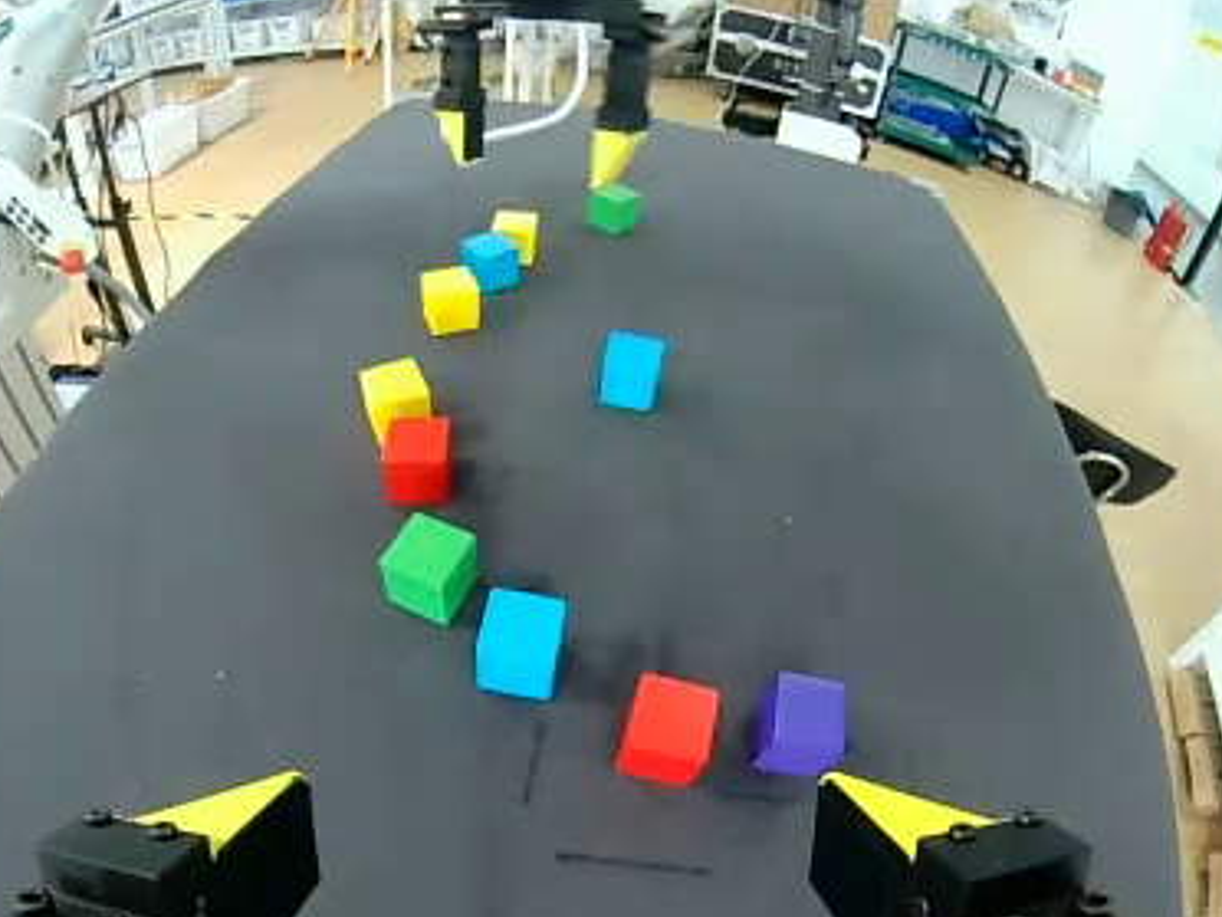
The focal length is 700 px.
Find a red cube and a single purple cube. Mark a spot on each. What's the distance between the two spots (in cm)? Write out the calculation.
Red cube: pixel (668, 728), depth: about 23.8 cm
Single purple cube: pixel (799, 721), depth: about 24.3 cm
Difference in the image plane: about 5.0 cm
Depth difference = 24.3 - 23.8 = 0.5 cm
Total distance = sqrt(difference in the image plane^2 + depth difference^2) = sqrt(5.0^2 + 0.5^2) = 5.0 cm
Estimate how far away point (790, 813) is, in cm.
24.7
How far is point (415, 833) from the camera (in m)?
0.233
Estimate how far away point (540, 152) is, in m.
0.614
